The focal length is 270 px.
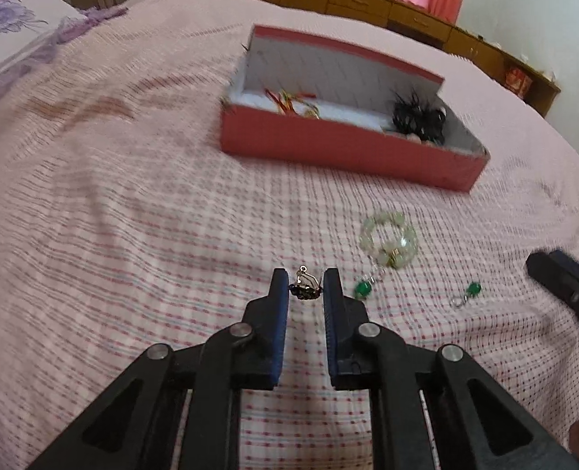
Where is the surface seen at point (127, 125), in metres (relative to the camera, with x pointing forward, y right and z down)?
(0.219, -0.163, -0.104)

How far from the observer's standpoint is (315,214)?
0.185 metres

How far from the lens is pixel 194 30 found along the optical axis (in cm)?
49.2

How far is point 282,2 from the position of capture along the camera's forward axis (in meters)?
1.517

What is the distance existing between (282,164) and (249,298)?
122mm

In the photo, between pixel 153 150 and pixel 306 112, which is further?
pixel 306 112

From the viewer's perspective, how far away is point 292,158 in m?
0.219

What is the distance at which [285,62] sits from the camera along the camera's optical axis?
291 millimetres

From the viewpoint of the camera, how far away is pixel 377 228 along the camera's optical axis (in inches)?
7.40

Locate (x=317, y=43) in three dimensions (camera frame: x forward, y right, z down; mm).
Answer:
(269, 32, -232)

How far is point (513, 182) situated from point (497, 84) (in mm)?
1210

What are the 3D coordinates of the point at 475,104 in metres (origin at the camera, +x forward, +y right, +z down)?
(0.480, 0.443, -0.303)

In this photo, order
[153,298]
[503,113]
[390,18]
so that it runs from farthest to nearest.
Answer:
[390,18] > [503,113] > [153,298]

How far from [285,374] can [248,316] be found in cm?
4.9

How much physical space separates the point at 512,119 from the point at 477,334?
2.418 feet

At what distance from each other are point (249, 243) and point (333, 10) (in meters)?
2.271

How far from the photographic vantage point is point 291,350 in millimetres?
122

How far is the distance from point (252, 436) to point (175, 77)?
34.5 cm

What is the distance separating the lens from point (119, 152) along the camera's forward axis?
0.188 metres

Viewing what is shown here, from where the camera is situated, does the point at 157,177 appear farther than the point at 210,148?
No

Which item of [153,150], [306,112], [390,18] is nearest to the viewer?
[153,150]

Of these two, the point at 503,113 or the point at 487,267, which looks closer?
the point at 487,267

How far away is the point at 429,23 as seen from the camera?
154.1cm
